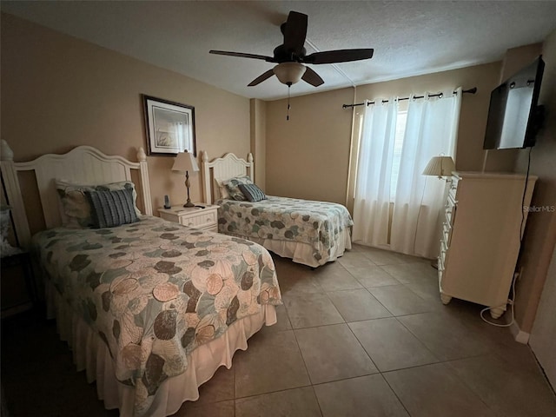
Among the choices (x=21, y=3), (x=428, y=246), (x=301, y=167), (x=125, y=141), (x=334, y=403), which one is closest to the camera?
(x=334, y=403)

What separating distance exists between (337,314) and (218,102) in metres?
3.21

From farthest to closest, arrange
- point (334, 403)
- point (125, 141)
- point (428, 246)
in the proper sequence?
1. point (428, 246)
2. point (125, 141)
3. point (334, 403)

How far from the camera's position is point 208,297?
1.21 m

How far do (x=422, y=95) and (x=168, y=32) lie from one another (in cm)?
288

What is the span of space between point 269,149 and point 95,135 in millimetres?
2679

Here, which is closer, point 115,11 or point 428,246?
point 115,11

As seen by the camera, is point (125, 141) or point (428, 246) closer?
point (125, 141)

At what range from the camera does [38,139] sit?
1882mm

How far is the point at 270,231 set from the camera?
2908 mm

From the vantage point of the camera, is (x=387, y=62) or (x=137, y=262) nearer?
(x=137, y=262)

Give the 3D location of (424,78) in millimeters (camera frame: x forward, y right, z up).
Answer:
(2859, 1842, 1634)

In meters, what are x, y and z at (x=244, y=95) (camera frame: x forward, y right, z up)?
(3.81, -0.56, 1.89)

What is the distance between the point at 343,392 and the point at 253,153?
11.8 feet

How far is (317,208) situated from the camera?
115 inches

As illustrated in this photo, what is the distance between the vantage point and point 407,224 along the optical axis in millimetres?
3107

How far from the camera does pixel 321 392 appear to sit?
1.29 m

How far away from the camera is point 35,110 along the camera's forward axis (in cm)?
184

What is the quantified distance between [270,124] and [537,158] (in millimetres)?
3450

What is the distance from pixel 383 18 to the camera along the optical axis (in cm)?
172

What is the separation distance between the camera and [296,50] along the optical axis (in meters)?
1.69

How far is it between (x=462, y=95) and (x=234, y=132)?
3081mm

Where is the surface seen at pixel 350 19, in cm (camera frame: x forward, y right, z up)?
(174, 55, 145)
